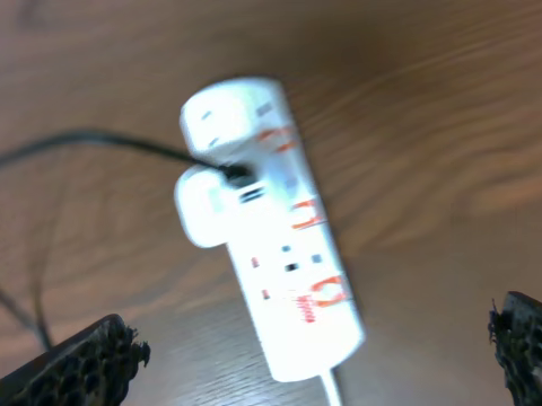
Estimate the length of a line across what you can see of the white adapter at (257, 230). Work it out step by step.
Physical size ~ 21.0 cm
Edge pixels: (208, 87), (309, 378)
Size in pixels = sqrt((309 - 208)**2 + (378 - 87)**2) = 308 px
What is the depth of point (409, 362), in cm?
26.4
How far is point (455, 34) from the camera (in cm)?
28.3
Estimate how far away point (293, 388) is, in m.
0.27
